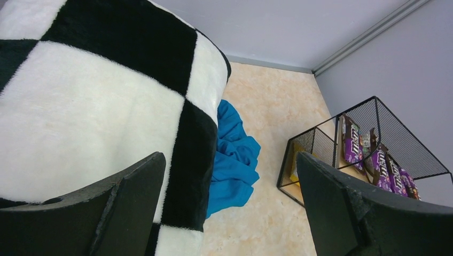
**How far is the fingertip position from the purple candy bag at (353, 154)?**
around 39.4 cm

**Distance, please: fingertips to the cloth at (235, 175).**
around 31.1 cm

